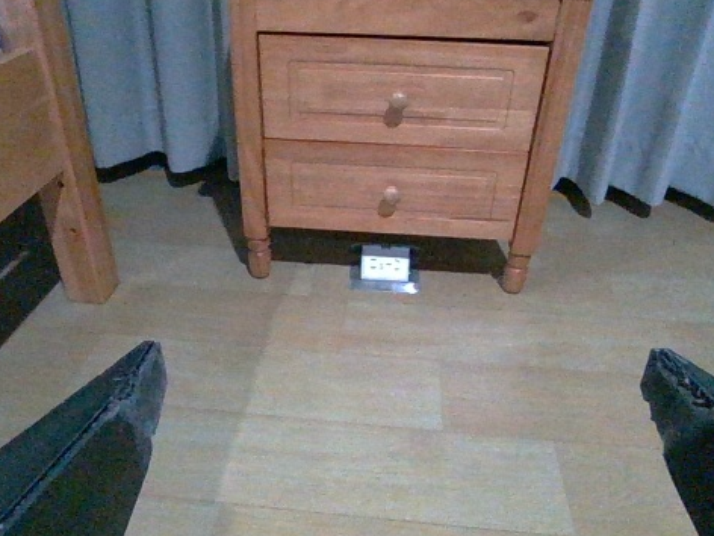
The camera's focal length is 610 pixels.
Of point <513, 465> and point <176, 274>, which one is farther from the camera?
point <176, 274>
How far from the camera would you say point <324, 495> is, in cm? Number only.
66.1
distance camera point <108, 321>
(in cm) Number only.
88.5
